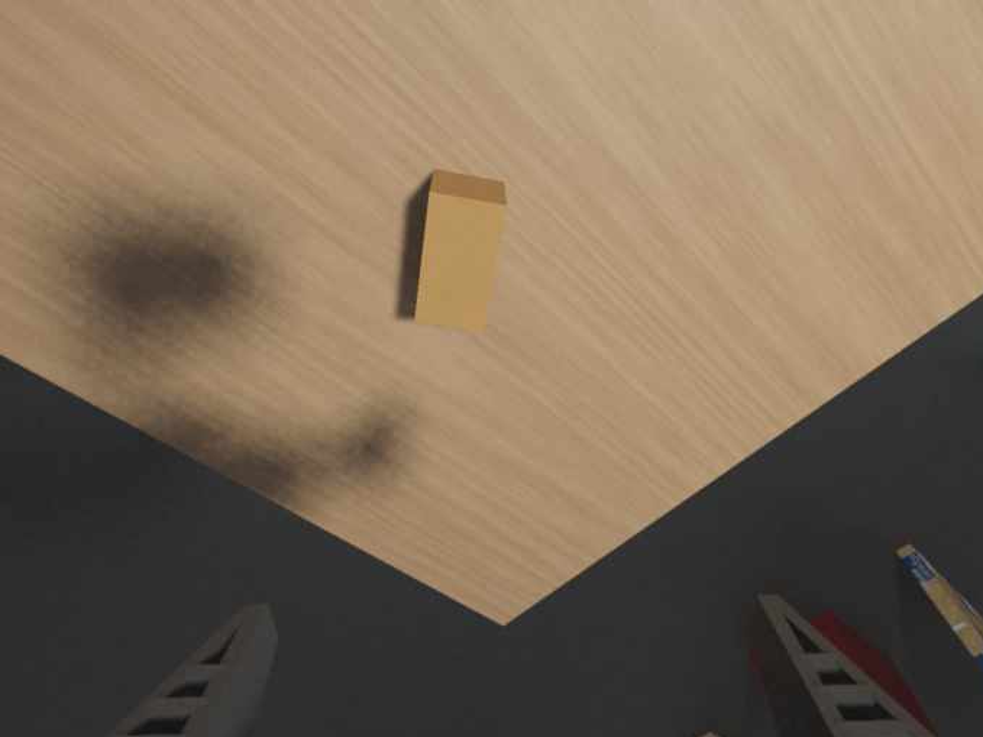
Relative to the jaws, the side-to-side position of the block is 0.021 m left.
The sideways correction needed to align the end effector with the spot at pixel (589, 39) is 0.033 m right.
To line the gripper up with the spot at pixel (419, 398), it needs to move 0.052 m left.
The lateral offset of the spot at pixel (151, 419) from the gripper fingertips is 0.200 m left.
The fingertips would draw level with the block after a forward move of 0.187 m.
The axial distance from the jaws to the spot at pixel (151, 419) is 0.218 m.
